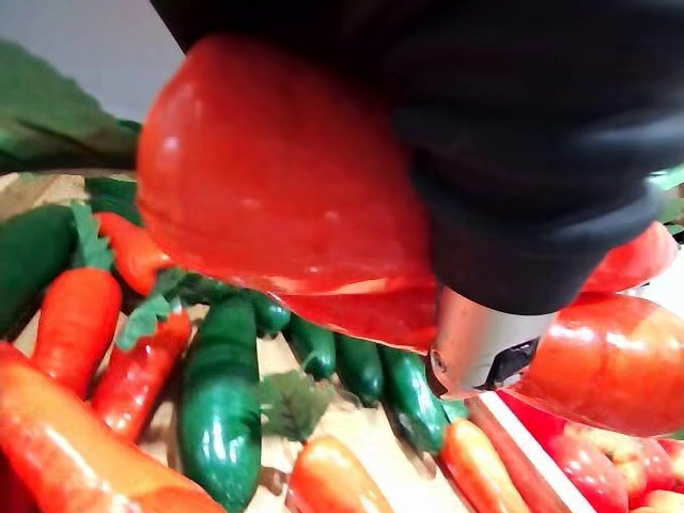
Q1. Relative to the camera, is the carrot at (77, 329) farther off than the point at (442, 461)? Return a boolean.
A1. false

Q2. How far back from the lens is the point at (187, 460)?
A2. 19.3 centimetres

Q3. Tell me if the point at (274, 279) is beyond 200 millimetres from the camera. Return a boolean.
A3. false

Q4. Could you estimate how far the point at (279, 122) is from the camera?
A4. 7.2 centimetres

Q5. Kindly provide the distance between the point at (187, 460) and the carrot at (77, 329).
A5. 10.8 centimetres

